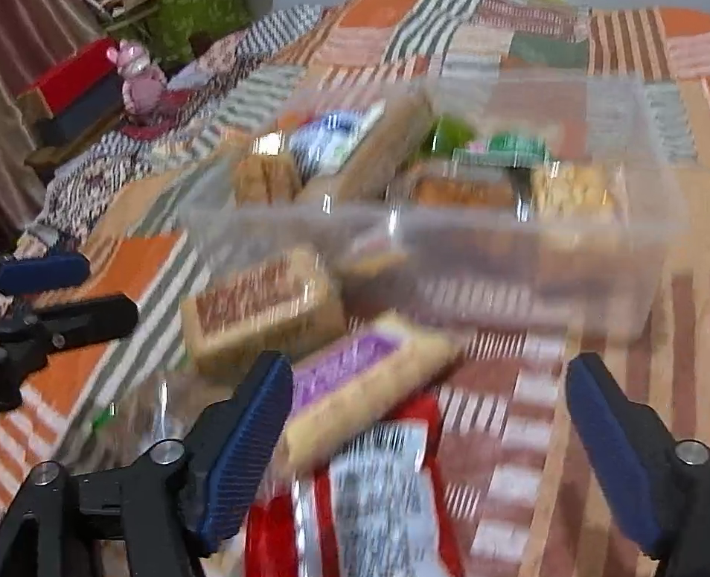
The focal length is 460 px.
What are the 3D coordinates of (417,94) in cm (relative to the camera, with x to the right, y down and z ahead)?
(3.8, -12.3, 27.1)

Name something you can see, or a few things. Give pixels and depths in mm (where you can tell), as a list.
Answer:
- pink toy (137, 81): 986 mm
- clear plastic bin (513, 274)
- red box (68, 81): 910 mm
- purple-labelled pack (366, 385): 179 mm
- brown biscuit pack (261, 307): 204 mm

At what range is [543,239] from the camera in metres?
0.17

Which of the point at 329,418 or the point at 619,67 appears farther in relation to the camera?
the point at 619,67

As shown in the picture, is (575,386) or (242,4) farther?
(242,4)

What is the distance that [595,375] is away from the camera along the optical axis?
9.2 centimetres

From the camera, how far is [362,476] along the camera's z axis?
6.45 inches

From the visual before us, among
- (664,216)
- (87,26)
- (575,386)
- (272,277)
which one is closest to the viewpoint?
(575,386)

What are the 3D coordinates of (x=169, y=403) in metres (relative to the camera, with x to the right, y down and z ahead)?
(-0.084, 0.052, 0.191)

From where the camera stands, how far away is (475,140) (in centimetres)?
27.2

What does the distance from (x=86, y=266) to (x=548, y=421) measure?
24.1cm

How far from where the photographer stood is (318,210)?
208 mm

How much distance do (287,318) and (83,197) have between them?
31.34 inches

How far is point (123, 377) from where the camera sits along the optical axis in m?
0.29

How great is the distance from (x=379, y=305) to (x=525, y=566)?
147mm

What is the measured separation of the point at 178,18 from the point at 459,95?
150.6cm

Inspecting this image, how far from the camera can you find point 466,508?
165mm

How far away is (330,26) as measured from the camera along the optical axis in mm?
693
